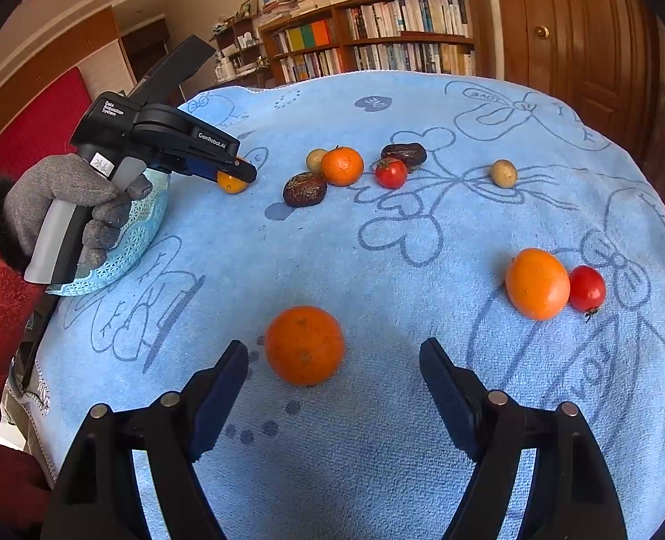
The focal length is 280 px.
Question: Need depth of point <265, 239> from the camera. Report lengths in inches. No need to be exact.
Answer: 9 inches

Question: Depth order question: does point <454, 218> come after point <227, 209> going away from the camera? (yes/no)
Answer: no

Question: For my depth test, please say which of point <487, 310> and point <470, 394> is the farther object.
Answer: point <487, 310>

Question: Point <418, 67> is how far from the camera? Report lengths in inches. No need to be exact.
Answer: 43 inches

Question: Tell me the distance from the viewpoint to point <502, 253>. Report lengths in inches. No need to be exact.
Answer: 6 inches

